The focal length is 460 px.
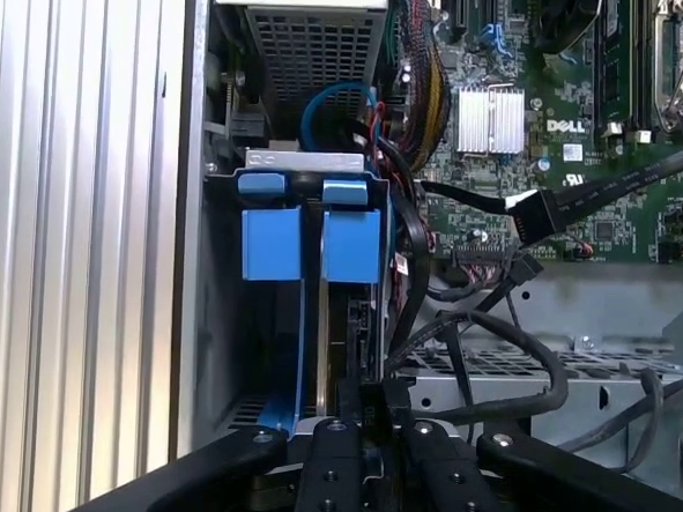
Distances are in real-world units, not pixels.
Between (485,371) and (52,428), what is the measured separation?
29.4 centimetres

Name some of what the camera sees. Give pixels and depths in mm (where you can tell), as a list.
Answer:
- black disk wire (474, 317)
- flat plug (535, 212): 138 mm

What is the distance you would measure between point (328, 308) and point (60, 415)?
0.254 m

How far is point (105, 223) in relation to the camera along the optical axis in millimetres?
320

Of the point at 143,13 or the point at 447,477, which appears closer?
the point at 447,477

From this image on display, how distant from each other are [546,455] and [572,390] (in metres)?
0.145

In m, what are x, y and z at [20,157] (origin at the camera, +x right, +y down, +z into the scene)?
(-0.230, -0.070, 0.320)

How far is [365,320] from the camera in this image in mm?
174

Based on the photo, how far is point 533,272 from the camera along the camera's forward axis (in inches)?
11.04

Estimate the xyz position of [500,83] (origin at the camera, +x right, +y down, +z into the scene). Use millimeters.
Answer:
(108, -116, 309)

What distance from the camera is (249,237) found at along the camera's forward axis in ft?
0.550

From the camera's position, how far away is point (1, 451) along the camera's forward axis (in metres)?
0.310

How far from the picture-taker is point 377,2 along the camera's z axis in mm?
163

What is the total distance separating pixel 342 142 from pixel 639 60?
0.706ft

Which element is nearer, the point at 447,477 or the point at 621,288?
the point at 447,477

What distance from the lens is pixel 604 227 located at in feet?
1.017

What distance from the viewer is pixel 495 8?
1.002ft

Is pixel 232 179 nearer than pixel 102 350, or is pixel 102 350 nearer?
pixel 232 179
